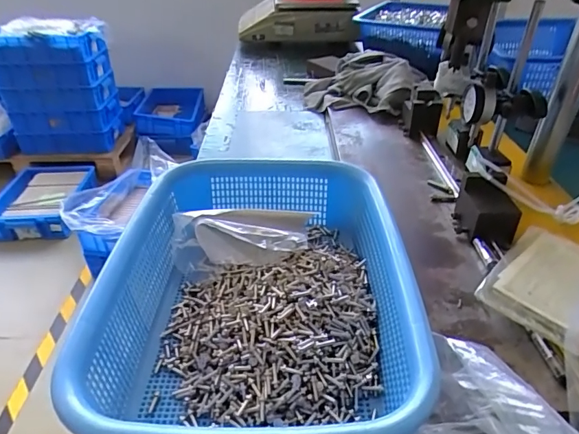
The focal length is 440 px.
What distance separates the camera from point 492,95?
416 mm

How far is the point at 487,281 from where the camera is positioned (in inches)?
13.21

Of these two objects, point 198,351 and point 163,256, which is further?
point 163,256

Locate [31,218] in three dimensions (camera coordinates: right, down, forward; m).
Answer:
(-0.987, 0.003, 1.715)

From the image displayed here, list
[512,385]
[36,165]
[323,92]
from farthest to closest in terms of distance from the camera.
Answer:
[36,165] > [323,92] > [512,385]

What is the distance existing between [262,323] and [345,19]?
0.908m

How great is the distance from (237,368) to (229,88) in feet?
2.134

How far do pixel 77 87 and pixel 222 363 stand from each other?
214.1cm

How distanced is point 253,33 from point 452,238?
0.821 m

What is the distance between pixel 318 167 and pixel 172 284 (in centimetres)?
17.4

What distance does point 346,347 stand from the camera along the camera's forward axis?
310 mm

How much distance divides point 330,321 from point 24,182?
209.0 centimetres

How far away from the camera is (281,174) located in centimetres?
44.0

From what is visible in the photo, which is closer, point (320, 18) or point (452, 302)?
point (452, 302)

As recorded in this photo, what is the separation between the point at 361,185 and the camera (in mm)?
411

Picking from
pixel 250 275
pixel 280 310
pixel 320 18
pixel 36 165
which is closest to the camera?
pixel 280 310

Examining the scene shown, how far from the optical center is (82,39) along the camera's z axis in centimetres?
202.1

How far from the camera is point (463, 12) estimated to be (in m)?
0.398

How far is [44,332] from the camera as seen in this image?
1.358 m

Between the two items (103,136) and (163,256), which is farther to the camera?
(103,136)

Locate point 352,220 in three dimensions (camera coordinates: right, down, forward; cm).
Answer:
(6.2, 0.4, 43.8)

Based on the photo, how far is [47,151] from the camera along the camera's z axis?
86.94 inches

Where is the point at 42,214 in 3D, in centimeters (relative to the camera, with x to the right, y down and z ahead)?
(-94.3, -1.0, 171.0)
